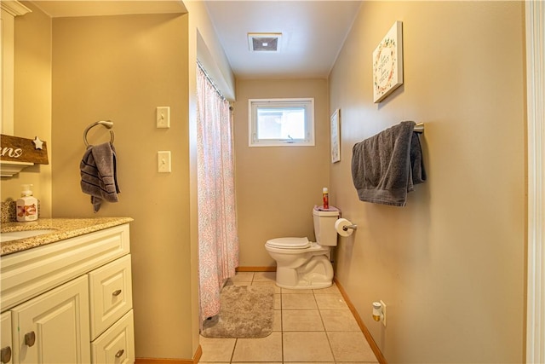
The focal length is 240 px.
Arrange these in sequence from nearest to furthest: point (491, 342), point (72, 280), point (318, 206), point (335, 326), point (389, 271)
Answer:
point (491, 342)
point (72, 280)
point (389, 271)
point (335, 326)
point (318, 206)

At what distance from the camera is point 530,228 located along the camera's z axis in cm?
54

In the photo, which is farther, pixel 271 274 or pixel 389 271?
pixel 271 274

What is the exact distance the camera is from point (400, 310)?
1.13 m

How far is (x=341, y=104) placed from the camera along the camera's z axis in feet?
7.27

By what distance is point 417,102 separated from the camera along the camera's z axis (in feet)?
3.25

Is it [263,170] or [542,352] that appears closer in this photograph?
[542,352]

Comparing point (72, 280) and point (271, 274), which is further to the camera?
point (271, 274)

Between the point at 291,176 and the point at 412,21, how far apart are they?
6.34 feet

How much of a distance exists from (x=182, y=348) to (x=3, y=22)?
188cm

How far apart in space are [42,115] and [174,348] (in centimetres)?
149

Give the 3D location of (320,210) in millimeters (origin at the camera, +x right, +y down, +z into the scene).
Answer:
(478, 279, 2355)

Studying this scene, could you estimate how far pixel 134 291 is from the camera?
4.43ft

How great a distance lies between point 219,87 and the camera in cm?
230

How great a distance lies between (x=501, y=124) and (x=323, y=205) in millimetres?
1995

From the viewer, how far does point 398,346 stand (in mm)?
1153

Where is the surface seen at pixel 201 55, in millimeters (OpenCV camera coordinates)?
(-517, -917, 1726)

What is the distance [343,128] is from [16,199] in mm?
2212

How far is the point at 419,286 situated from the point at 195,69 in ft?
5.34

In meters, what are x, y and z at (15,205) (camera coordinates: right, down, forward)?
(-1.26, 0.12, 1.17)

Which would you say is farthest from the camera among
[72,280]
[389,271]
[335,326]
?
[335,326]

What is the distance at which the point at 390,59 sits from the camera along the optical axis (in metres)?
1.17

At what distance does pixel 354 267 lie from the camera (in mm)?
1831
